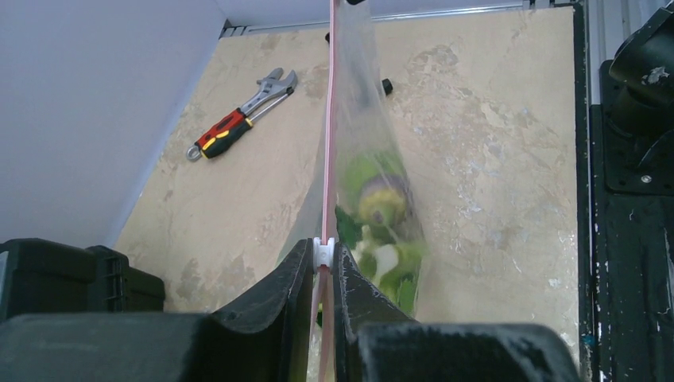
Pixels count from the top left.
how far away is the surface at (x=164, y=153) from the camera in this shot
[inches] 26.5 inches
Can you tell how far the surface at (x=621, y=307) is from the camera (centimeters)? 34.9 centimeters
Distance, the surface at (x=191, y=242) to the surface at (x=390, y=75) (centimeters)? 43.4 centimeters
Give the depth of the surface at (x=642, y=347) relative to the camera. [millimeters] 330 millimeters
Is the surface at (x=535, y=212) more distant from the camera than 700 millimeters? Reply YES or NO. NO
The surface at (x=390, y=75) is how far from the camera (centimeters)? 58.6 centimeters
